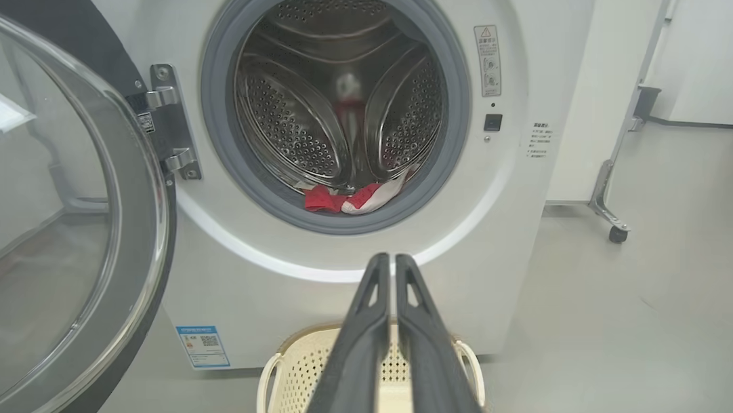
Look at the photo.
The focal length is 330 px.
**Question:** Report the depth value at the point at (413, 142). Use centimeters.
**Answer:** Looks like 44.7 centimeters.

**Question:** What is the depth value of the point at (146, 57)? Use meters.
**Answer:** It's 0.350 meters away.

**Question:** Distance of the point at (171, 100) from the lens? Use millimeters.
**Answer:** I'd estimate 372 millimeters.

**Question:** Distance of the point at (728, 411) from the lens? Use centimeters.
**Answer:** Roughly 50.2 centimeters.

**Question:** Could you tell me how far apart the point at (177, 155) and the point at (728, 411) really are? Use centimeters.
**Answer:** It's about 97.7 centimeters.

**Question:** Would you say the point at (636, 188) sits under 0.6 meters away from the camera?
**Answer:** no

